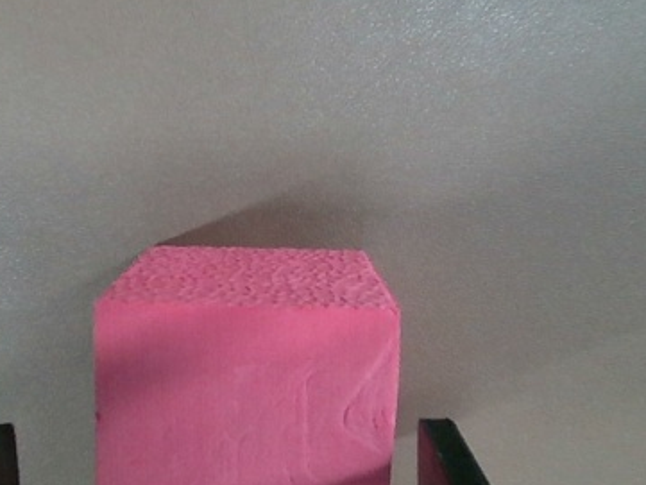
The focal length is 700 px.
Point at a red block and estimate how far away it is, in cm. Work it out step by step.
Location: (249, 360)
Opposite edges: (97, 413), (394, 422)
Size in the image = sqrt((394 - 97)**2 + (422 - 413)**2) = 297 px
True size ~ 5.8 cm
Distance from the camera = focal length * true size / size in the image = 700 * 5.8 / 297 = 13.7 cm
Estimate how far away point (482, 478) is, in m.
0.124
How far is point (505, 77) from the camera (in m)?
0.186
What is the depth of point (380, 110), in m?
0.188
